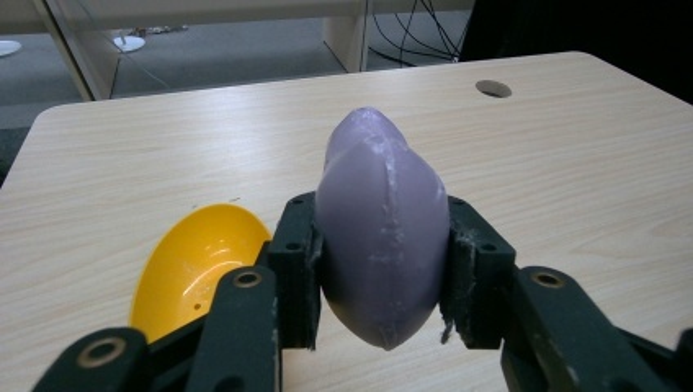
**Question:** what is distance of the purple shell near (x=380, y=237) to the camera
A: 0.07 m
B: 0.11 m
**Answer:** A: 0.07 m

**Question:** which is nearer, the yellow shell near (x=196, y=267) or the spot at (x=111, y=59)
A: the yellow shell near (x=196, y=267)
B: the spot at (x=111, y=59)
**Answer:** A: the yellow shell near (x=196, y=267)

**Question:** So how far away from us is the spot at (x=675, y=221) in this picture?
A: 0.33 m
B: 1.58 m
C: 0.15 m
D: 0.72 m
**Answer:** A: 0.33 m

**Question:** Camera distance of the spot at (x=520, y=307)?
A: 0.03 m
B: 0.02 m
C: 0.07 m
D: 0.04 m
**Answer:** C: 0.07 m

**Question:** What's nearer the camera in this picture, the spot at (x=432, y=23) or the spot at (x=411, y=128)?
A: the spot at (x=432, y=23)
B: the spot at (x=411, y=128)
**Answer:** B: the spot at (x=411, y=128)

**Question:** How far is the spot at (x=675, y=221) located from the spot at (x=520, y=307)?
A: 0.26 m
B: 0.38 m
**Answer:** B: 0.38 m

**Question:** Give the depth of the spot at (x=236, y=183) relative to the camera.
A: 0.33 m
B: 0.16 m
**Answer:** A: 0.33 m

**Question:** Distance of the purple shell near (x=380, y=237) relative to the yellow shell near (x=196, y=267)?
A: 0.19 m
B: 0.10 m
**Answer:** A: 0.19 m

